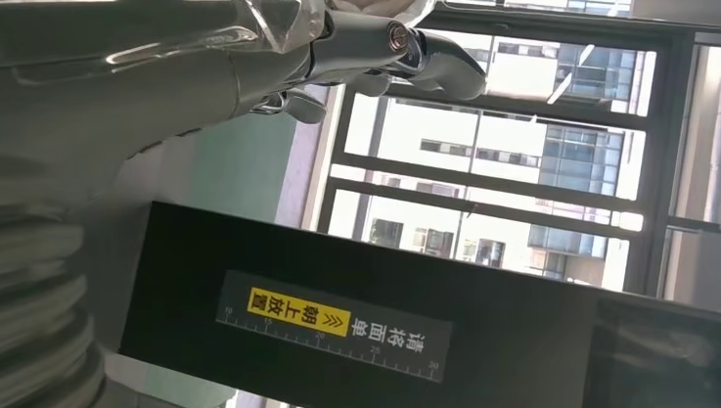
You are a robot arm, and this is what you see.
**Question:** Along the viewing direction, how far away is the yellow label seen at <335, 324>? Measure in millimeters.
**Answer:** 361mm.

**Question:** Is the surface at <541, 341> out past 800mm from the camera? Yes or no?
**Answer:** No.

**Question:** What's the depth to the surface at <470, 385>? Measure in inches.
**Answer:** 12.9in.

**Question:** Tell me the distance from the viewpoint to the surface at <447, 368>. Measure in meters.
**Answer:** 0.334m.

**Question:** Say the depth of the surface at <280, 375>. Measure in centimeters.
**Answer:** 36.7cm.

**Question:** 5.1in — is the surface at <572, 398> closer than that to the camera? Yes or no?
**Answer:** No.

